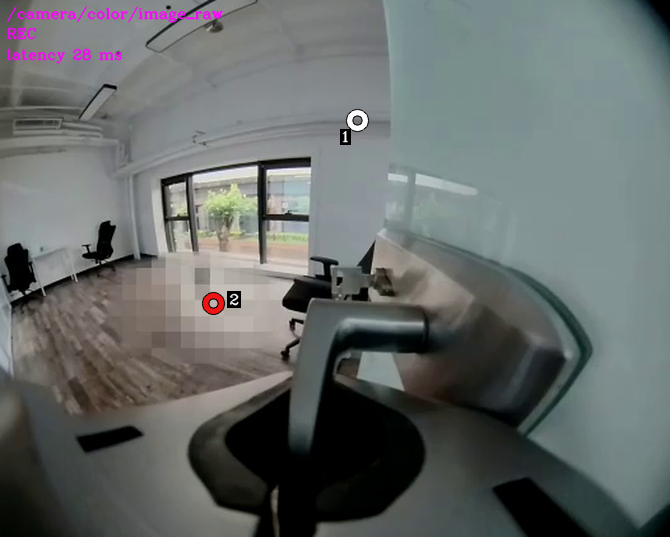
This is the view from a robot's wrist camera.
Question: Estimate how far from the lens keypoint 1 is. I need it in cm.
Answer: 182

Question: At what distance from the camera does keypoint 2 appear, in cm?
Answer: 197

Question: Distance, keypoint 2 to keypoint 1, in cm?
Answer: 264

